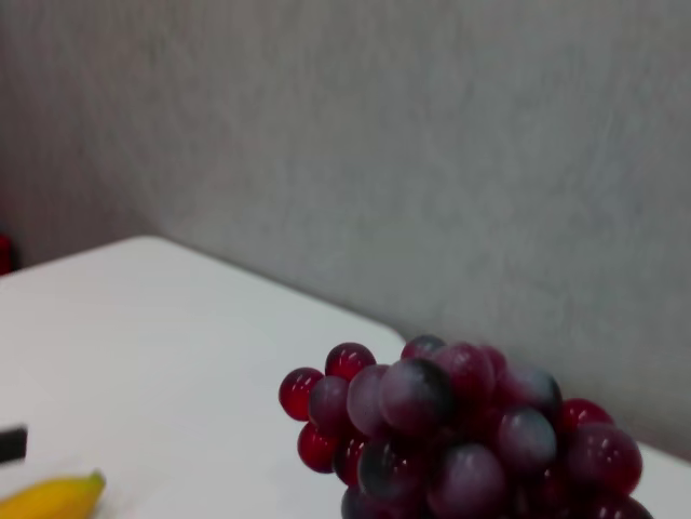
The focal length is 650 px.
The depth of pixel (555, 249) exceeds that of pixel (647, 112) by 7.5 cm.
In this photo, of pixel (348, 90) and pixel (615, 244), the more distant one is pixel (348, 90).
The distance separating pixel (348, 90) and pixel (652, 282) is roughly 31.9 cm.
